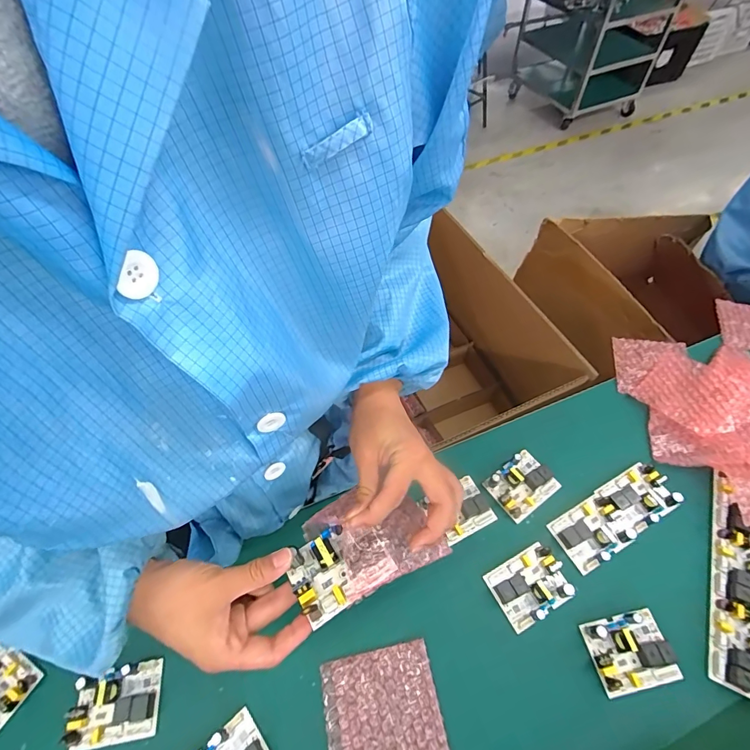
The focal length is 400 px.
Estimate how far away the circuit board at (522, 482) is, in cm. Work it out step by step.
Endpoints: (501, 507), (547, 466)
Physical size ≈ 7.8 cm
Size in the image = √((547 − 501)² + (507 − 466)²) = 62 px
Distance from the camera = focal length × physical size / size in the image = 400 × 7.8 / 62 = 50.3 cm
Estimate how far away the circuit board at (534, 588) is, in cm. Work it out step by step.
Endpoints: (497, 603), (562, 562)
Physical size ≈ 8.5 cm
Size in the image = √((562 − 497)² + (603 − 562)²) = 77 px
Distance from the camera = focal length × physical size / size in the image = 400 × 8.5 / 77 = 44.2 cm
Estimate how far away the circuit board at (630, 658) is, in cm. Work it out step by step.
Endpoints: (592, 663), (668, 642)
Physical size ≈ 8.1 cm
Size in the image = √((668 − 592)² + (663 − 642)²) = 79 px
Distance from the camera = focal length × physical size / size in the image = 400 × 8.1 / 79 = 41.0 cm
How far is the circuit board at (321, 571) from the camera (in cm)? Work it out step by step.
Endpoints: (338, 525), (314, 630)
Physical size ≈ 8.9 cm
Size in the image = √((338 − 314)² + (630 − 525)²) = 108 px
Distance from the camera = focal length × physical size / size in the image = 400 × 8.9 / 108 = 33.0 cm
